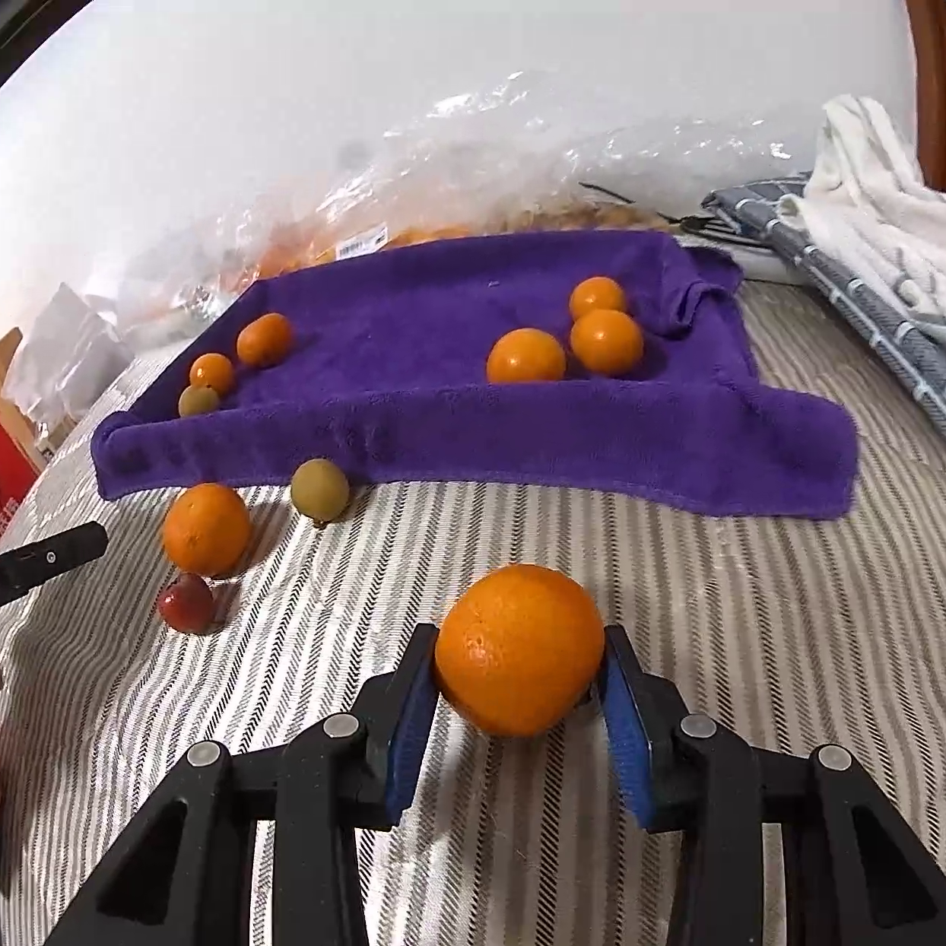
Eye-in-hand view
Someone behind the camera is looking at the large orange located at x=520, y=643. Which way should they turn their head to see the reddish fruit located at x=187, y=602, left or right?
left
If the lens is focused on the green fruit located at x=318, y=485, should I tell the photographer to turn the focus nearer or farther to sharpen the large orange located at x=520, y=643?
nearer
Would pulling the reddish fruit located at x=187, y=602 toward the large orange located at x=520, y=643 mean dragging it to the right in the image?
yes
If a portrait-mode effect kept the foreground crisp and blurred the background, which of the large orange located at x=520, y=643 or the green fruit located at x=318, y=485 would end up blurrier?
the green fruit
